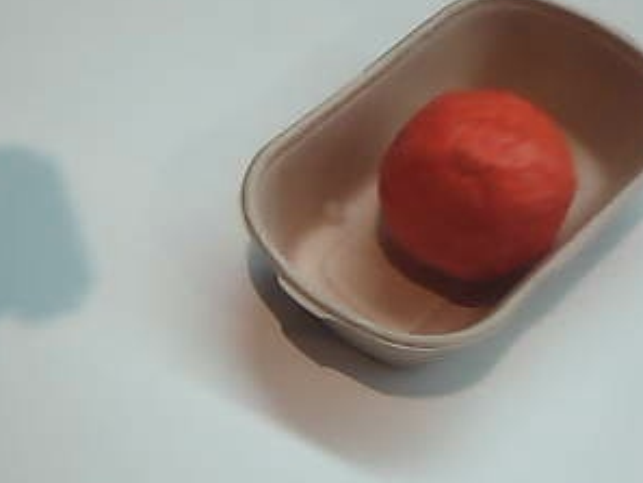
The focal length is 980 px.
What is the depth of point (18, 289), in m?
0.40
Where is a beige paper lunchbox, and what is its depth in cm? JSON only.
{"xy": [622, 113], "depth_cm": 42.1}
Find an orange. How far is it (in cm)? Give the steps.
Pixel: (477, 174)
Endpoints: (433, 270), (519, 98)
Apparent span = sqrt((519 - 433)^2 + (270 - 98)^2) = 192 px
Real span: about 7.1 cm
Distance from the camera = focal length * real span / apparent span = 980 * 7.1 / 192 = 36.2 cm
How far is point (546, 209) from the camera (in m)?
0.35
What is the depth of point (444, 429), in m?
0.37
